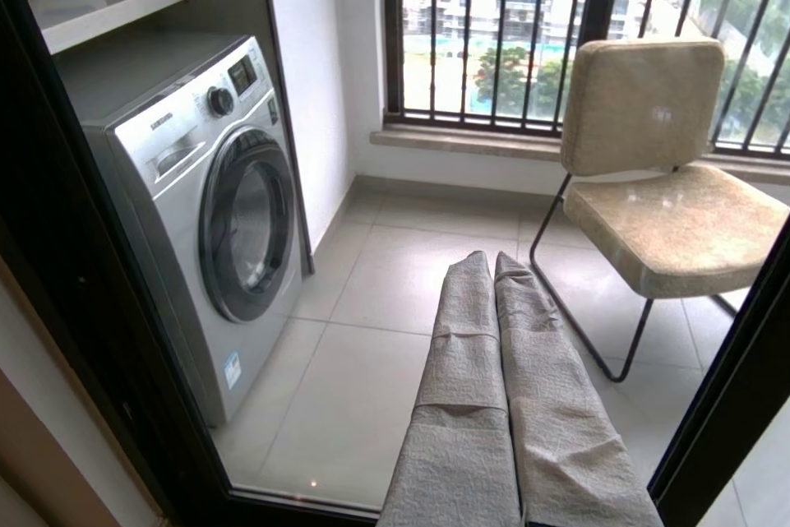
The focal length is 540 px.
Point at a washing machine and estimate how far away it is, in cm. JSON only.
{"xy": [172, 95], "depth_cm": 99.8}
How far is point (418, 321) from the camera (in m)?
1.717
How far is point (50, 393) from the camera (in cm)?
79.3
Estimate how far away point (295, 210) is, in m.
1.534
